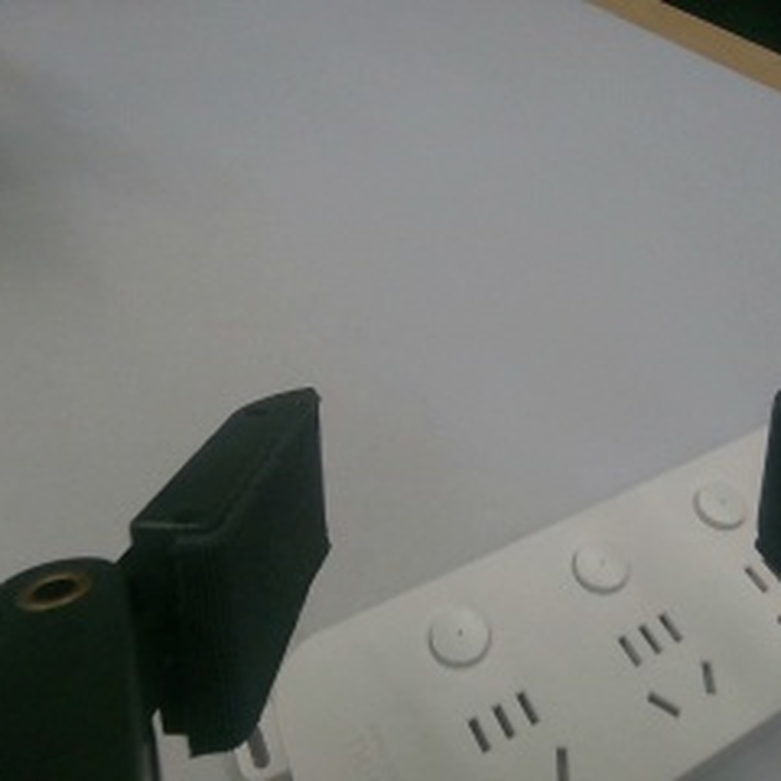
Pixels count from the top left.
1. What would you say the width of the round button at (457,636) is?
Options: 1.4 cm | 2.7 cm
1.4 cm
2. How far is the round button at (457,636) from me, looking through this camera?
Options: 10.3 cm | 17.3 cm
17.3 cm
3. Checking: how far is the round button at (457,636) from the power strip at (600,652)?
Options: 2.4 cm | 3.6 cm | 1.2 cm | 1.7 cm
3.6 cm
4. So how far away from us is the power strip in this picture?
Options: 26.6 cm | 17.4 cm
17.4 cm
